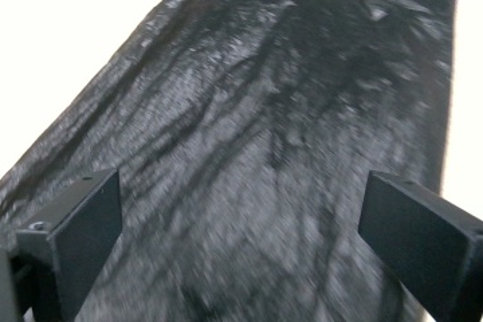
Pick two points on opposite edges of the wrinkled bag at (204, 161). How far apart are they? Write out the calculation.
True size ≈ 24.6 cm
Edge pixels: (18, 161), (442, 161)
Size in pixels = 442 - 18 = 424 px
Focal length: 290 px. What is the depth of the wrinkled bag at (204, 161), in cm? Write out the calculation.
Distance = focal length · true size / size in pixels = 290 · 24.6 / 424 = 16.8 cm
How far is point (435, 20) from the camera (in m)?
0.234
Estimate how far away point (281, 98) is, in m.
0.200
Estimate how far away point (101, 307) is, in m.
0.143
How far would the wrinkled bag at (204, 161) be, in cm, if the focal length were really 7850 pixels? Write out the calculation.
Distance = focal length · true size / size in pixels = 7850 · 24.6 / 424 = 455.4 cm
